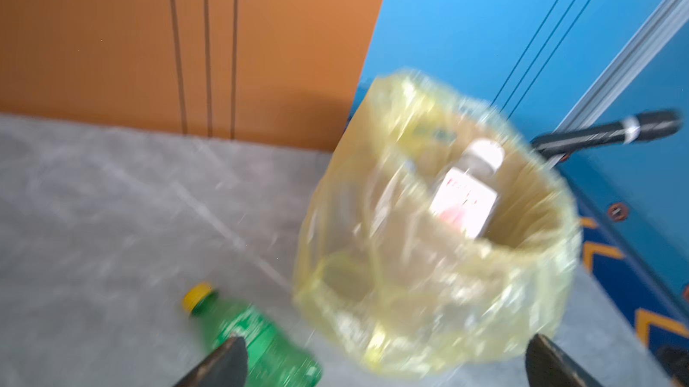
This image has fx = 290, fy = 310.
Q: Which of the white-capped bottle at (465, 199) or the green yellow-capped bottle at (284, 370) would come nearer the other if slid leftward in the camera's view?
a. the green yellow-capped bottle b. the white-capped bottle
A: b
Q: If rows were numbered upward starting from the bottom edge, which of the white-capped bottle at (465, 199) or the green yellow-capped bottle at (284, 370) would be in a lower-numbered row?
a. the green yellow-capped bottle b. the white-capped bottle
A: a
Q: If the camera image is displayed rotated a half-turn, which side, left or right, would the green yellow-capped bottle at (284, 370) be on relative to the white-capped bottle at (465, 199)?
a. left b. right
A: b
